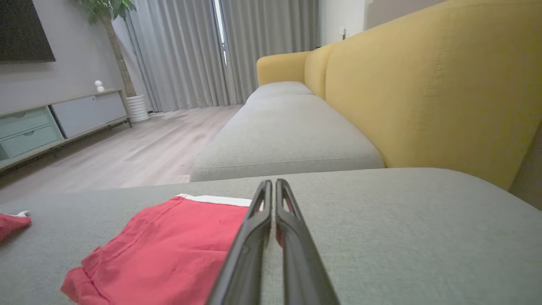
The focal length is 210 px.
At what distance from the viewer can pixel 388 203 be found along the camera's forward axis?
302 millimetres

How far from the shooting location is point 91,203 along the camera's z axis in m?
0.384

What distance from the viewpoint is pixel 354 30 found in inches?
65.39

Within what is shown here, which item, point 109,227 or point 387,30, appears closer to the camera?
point 109,227

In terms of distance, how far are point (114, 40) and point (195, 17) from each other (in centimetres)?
118.2

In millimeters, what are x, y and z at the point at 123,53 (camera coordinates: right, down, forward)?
(-2203, -1731, 3021)

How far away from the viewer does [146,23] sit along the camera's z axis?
3.115 metres

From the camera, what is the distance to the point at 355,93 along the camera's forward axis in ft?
2.786

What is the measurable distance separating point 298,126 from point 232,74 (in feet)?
10.204

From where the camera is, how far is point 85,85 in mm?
2442

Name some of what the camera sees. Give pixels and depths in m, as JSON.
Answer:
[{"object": "packet", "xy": [169, 250], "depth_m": 0.204}]

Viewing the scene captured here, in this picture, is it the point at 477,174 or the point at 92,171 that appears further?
the point at 92,171

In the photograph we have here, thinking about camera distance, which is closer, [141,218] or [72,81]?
[141,218]

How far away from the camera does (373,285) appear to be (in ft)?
0.627

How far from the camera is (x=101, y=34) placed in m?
2.696

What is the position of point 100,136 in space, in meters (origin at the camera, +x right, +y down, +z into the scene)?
(-2.086, -0.409, 2.508)

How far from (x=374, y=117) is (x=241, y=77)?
317.1cm

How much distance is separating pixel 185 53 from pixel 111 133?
1683 mm
